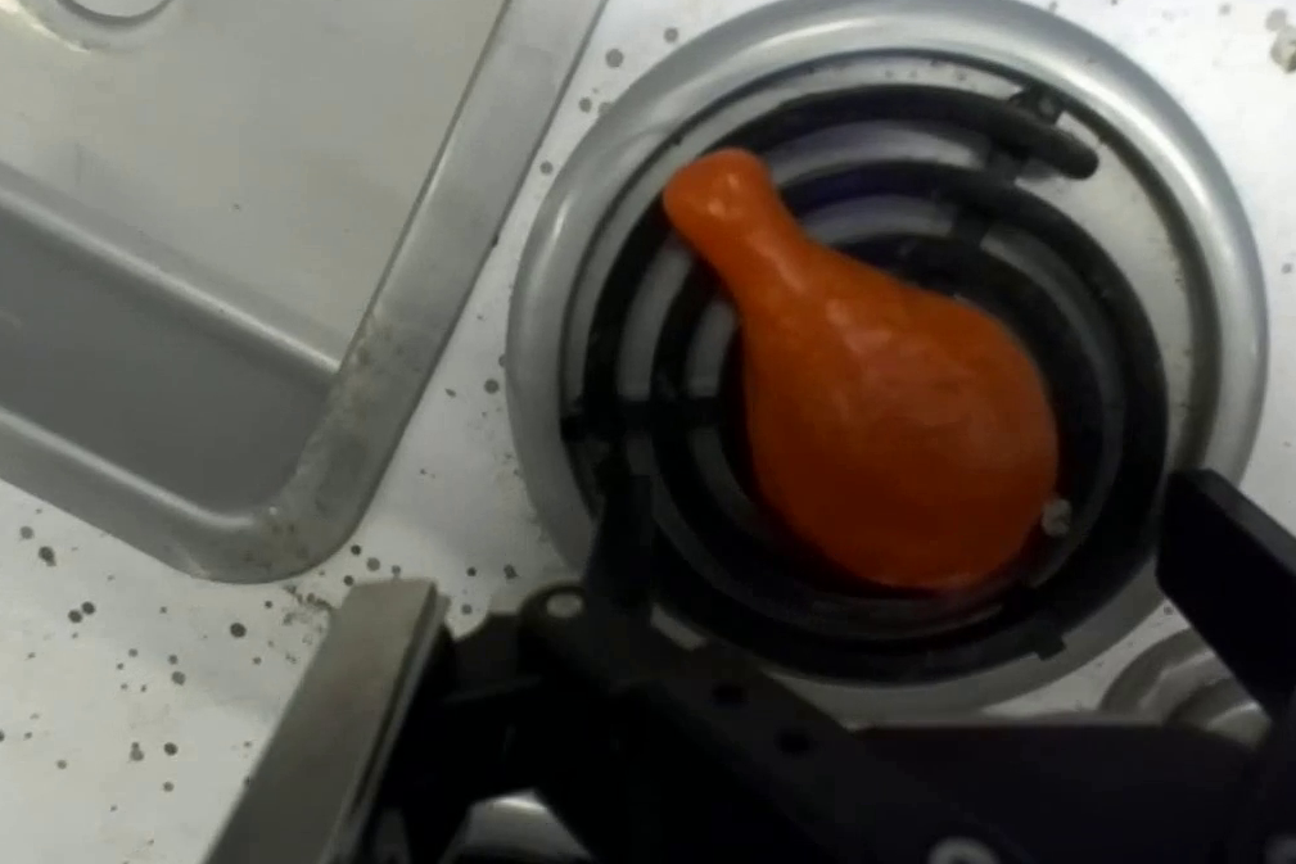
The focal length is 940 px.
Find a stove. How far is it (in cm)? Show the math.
Pixel: (984, 155)
Opposite edges: (560, 172), (1163, 473)
Apparent span = sqrt((1163 - 560)^2 + (473 - 172)^2) = 674 px
True span: about 11.0 cm
Depth = focal length * true span / apparent span = 940 * 11.0 / 674 = 15.3 cm
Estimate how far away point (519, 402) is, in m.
0.162
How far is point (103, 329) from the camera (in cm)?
18.1
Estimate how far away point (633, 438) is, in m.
0.156
